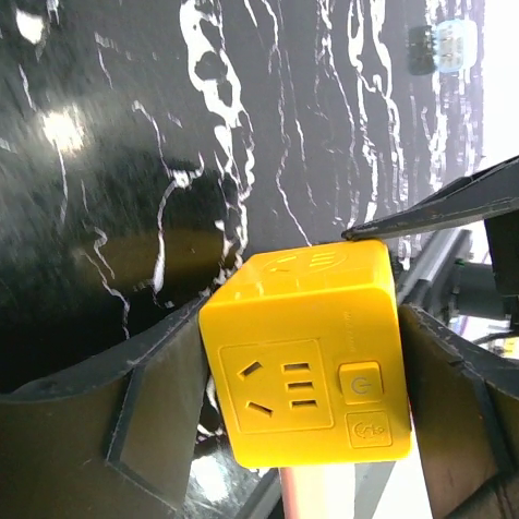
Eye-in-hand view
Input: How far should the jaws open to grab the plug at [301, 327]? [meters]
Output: ~0.056 m
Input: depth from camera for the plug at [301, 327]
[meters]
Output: ~0.121 m
